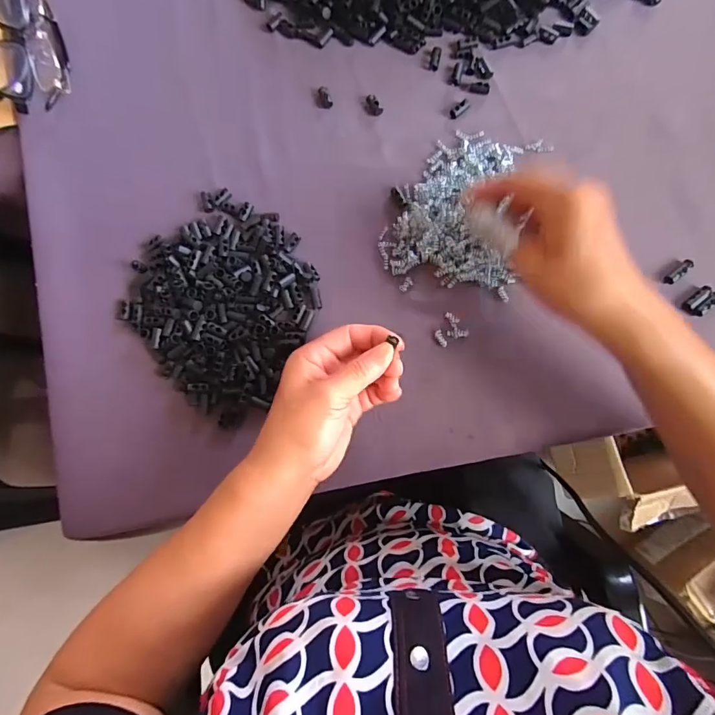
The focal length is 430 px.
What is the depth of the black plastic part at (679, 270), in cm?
36.0
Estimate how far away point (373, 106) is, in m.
0.393
